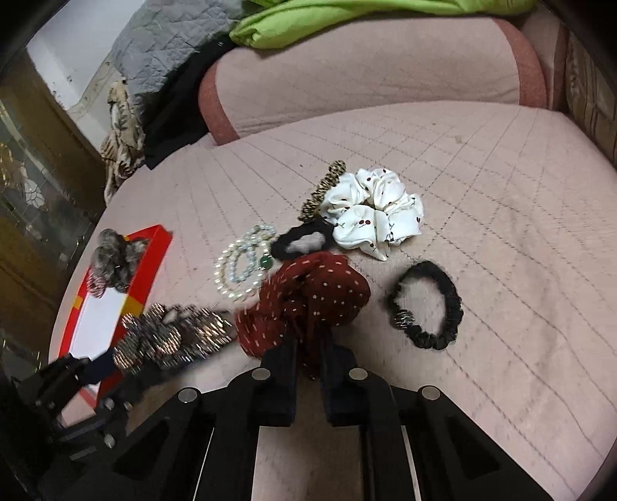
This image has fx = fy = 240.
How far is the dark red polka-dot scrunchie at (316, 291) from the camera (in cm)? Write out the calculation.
True size: about 7.4 cm
Edges: (259, 357), (347, 263)
Size in pixels = sqrt((347 - 259)^2 + (357 - 263)^2) = 129 px
Distance = focal length * true size / size in pixels = 240 * 7.4 / 129 = 13.8 cm
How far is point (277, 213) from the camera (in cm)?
24.7
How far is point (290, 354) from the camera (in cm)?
9.3
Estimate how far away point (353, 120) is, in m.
0.315
